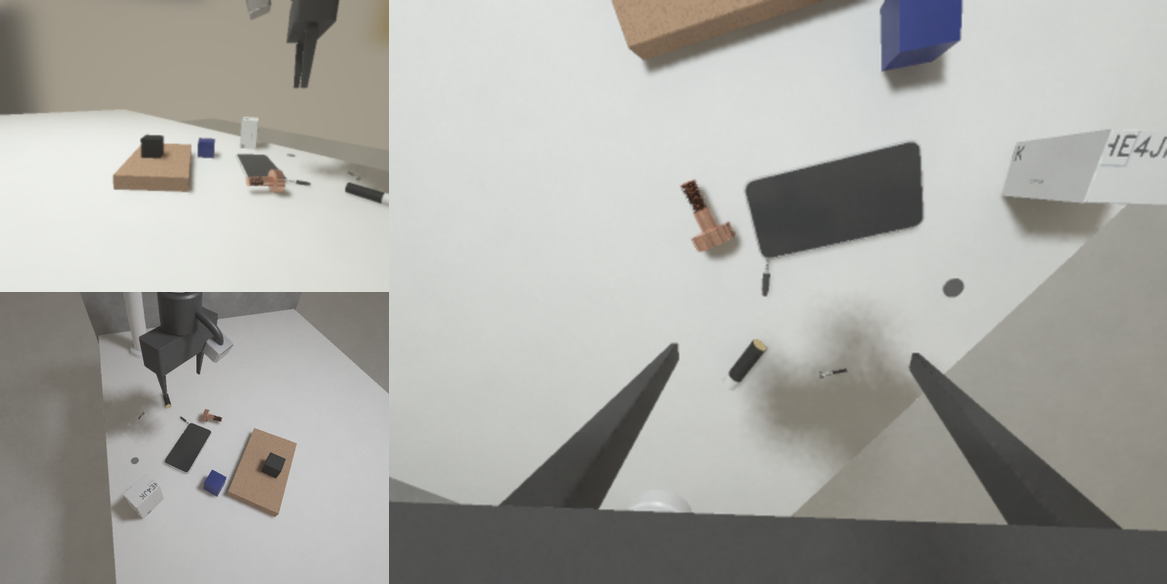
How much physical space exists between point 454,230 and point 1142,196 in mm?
565

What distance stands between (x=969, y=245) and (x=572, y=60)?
38.3 centimetres

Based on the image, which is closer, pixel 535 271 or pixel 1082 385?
pixel 535 271

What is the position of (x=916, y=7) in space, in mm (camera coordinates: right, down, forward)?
(90, -185, 192)

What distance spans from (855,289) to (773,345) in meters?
0.11

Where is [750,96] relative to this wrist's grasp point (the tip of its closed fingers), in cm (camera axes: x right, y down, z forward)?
(-3.1, -19.2, 10.9)

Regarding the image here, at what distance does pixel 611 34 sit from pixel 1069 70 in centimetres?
36.4

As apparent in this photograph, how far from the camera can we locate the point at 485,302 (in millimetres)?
320

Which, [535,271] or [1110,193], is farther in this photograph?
[535,271]

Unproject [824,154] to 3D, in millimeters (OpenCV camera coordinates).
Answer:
(41, -121, 261)

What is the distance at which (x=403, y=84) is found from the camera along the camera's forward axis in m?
0.25

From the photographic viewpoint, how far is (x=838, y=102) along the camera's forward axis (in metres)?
0.25

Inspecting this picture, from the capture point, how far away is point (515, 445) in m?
0.40

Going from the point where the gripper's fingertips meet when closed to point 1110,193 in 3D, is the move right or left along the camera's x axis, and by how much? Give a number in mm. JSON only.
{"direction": "right", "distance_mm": 210}

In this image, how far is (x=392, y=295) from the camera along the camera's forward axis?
1.047 feet

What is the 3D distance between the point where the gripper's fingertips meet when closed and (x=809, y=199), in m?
0.17

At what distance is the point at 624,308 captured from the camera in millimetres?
320

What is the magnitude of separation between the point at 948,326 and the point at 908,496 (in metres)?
1.72

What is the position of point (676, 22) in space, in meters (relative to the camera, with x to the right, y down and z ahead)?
(-0.072, -0.190, 0.209)

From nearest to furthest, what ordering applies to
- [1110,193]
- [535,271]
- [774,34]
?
[1110,193] < [774,34] < [535,271]

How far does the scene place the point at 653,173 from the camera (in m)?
0.27

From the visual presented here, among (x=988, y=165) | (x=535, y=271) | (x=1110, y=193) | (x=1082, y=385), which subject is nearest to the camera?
(x=1110, y=193)

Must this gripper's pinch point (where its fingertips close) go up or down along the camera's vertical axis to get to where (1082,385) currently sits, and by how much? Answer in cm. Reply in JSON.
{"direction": "down", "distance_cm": 38.1}

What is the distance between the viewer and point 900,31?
0.20 metres

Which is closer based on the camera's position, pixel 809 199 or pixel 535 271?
pixel 809 199

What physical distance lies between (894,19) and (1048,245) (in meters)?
0.25

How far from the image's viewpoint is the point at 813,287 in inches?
12.08
